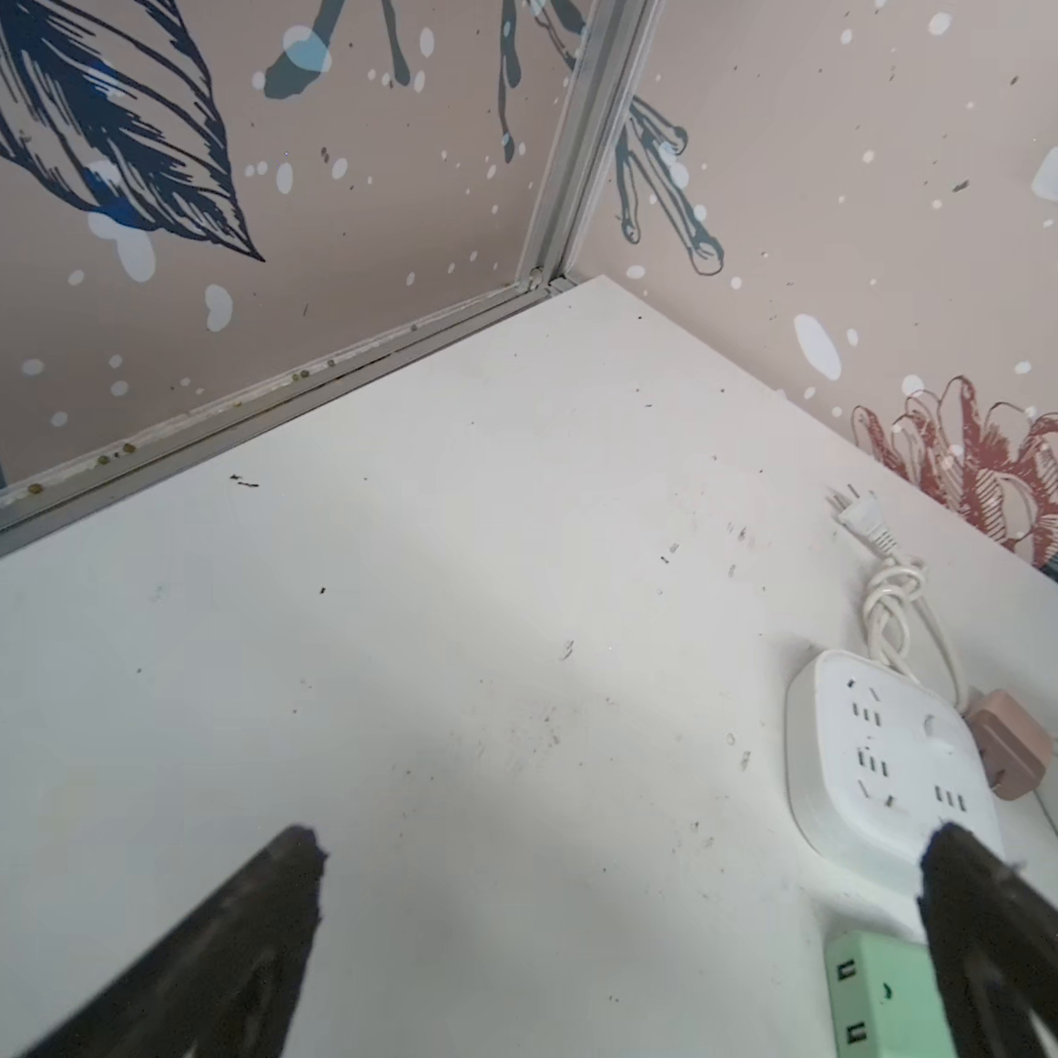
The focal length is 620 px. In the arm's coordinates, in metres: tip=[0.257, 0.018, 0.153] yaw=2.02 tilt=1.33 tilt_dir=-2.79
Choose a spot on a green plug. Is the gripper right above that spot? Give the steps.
Green plug: at (890, 1027)
Where the gripper would land: (416, 1050)
Error right in the image ≈ 0.156 m
Error up in the image ≈ 0.010 m
Image right, in the arm's axes = (cos(yaw), sin(yaw)) = (cos(2.02), sin(2.02)) = (-0.434, 0.901)
Image up, in the arm's axes = (-sin(yaw), cos(yaw)) = (-0.901, -0.434)
Move = error right * image right + error up * image up = 0.156 * (-0.434, 0.901) + 0.010 * (-0.901, -0.434) = (-0.077, 0.136) m
Goal = tip + move = (0.257, 0.018) + (-0.077, 0.136) = (0.180, 0.154) m
Distance to move = sqrt((-0.077)^2 + 0.136^2) = 0.156 m
Lined up (within 0.02 m)? 0.156 >= 0.02, so no
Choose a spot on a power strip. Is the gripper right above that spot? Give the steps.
Power strip: at (885, 773)
Where the gripper would land: (416, 1050)
Error right in the image ≈ 0.185 m
Error up in the image ≈ 0.098 m
Image right, in the arm's axes = (cos(yaw), sin(yaw)) = (cos(2.02), sin(2.02)) = (-0.434, 0.901)
Image up, in the arm's axes = (-sin(yaw), cos(yaw)) = (-0.901, -0.434)
Move = error right * image right + error up * image up = 0.185 * (-0.434, 0.901) + 0.098 * (-0.901, -0.434) = (-0.169, 0.124) m
Goal = tip + move = (0.257, 0.018) + (-0.169, 0.124) = (0.088, 0.142) m
Distance to move = sqrt((-0.169)^2 + 0.124^2) = 0.210 m
Lined up (within 0.02 m)? 0.210 >= 0.02, so no
